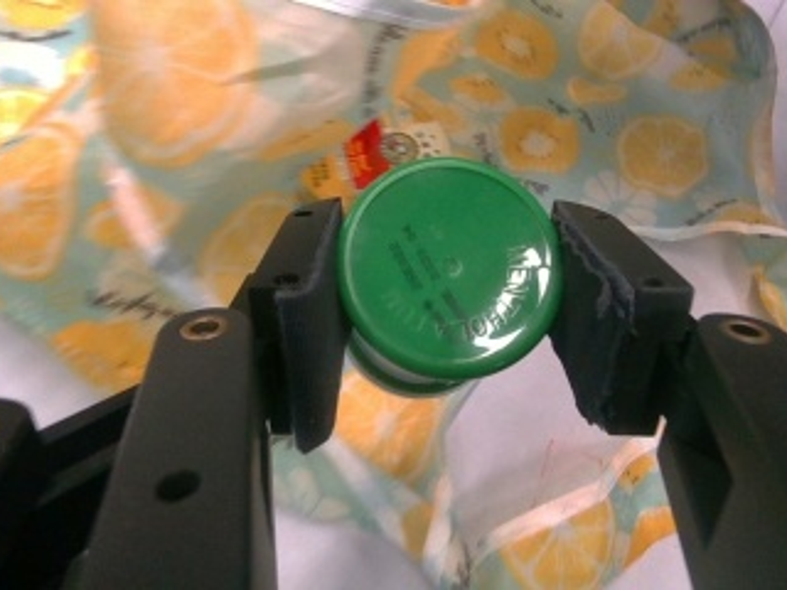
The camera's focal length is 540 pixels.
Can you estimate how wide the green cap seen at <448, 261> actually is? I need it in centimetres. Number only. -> 3.6
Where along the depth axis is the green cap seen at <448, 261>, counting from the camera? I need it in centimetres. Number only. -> 8.5
